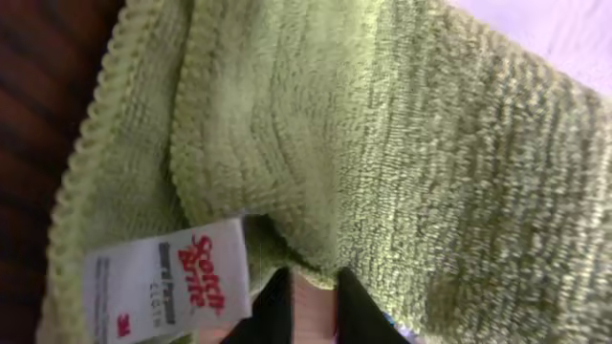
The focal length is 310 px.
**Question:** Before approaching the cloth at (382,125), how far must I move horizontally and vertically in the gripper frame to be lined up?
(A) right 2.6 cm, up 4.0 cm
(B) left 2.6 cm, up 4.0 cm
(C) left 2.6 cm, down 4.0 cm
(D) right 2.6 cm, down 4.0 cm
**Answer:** (A)

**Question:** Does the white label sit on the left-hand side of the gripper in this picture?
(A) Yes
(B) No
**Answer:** (A)

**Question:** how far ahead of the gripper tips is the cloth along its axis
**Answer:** 3.2 cm

